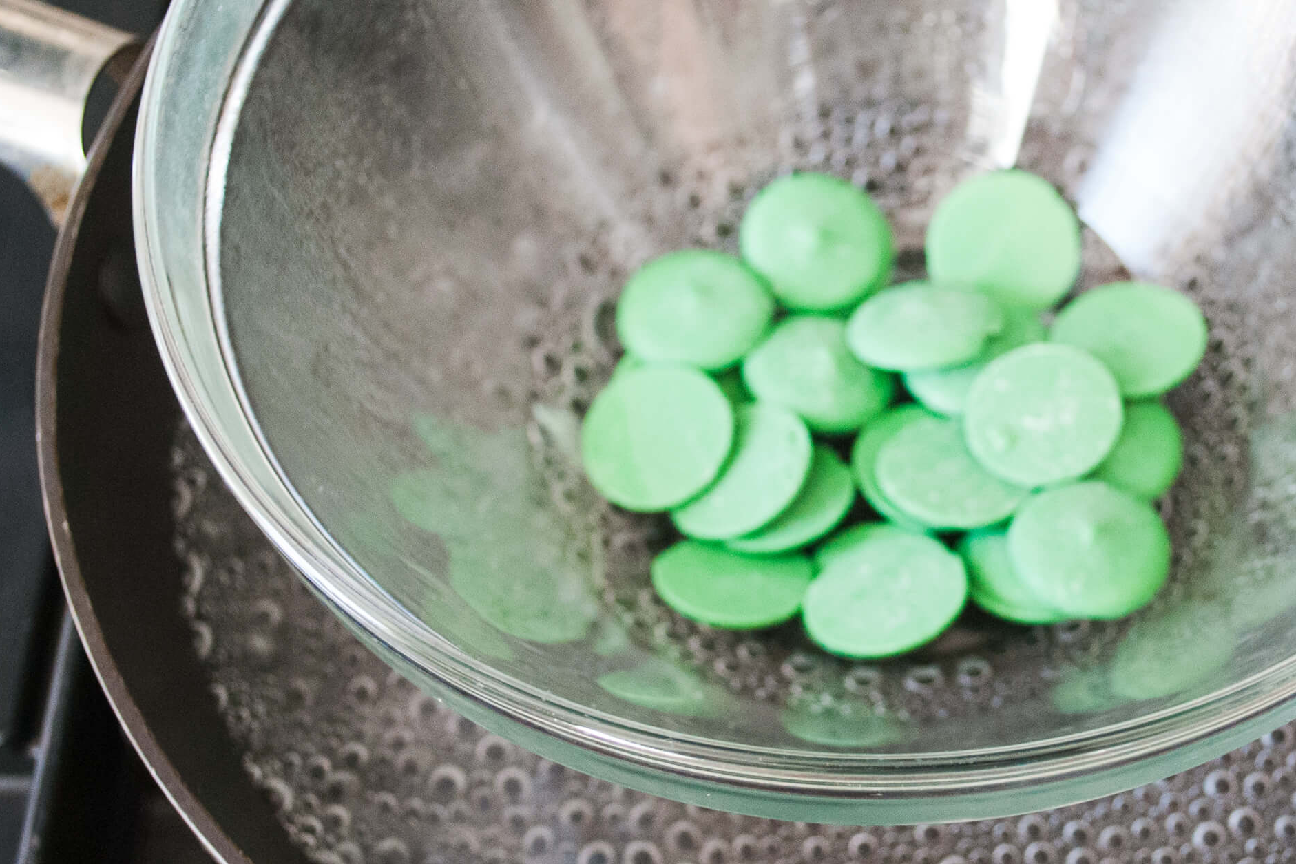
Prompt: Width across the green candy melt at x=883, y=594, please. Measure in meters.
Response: 0.026

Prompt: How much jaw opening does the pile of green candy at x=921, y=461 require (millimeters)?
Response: 94

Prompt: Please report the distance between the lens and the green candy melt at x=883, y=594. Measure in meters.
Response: 0.320

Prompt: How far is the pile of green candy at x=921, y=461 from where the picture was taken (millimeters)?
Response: 332

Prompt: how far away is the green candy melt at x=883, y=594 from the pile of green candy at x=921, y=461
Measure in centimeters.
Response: 2.5

